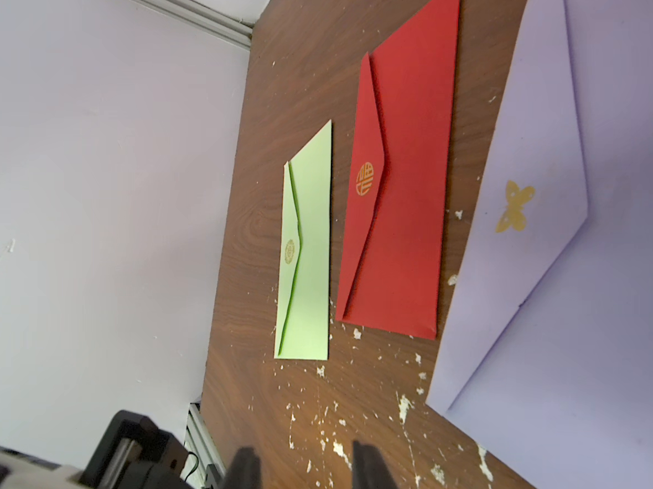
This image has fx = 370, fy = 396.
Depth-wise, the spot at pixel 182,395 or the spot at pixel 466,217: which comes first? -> the spot at pixel 466,217
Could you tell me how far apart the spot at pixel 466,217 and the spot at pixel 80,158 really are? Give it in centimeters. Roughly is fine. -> around 69 cm
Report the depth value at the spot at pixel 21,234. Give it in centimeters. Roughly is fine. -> around 60 cm
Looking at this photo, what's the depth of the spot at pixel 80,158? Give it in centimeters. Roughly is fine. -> around 65 cm
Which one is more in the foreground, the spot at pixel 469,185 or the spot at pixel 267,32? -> the spot at pixel 469,185
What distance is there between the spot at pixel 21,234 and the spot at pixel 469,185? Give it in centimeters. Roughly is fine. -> around 72 cm
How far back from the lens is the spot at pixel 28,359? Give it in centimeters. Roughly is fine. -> around 60 cm
